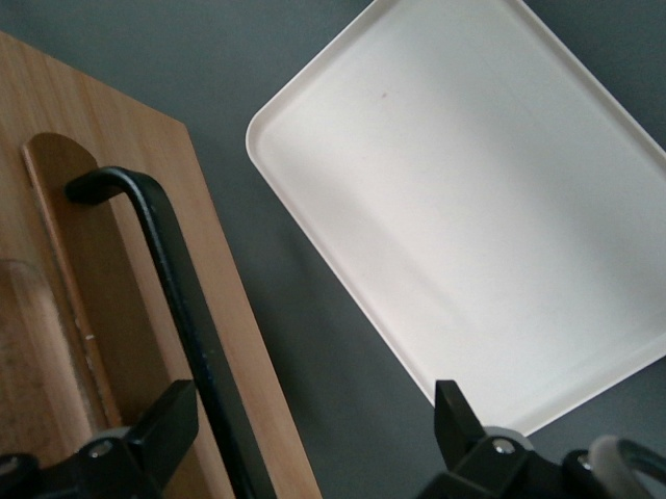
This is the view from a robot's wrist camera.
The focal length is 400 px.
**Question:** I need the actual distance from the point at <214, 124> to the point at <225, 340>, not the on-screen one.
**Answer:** 0.270m

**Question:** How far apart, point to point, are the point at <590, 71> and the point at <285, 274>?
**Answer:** 0.322m

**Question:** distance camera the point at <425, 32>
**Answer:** 0.360m

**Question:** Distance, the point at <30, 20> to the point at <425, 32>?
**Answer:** 0.462m

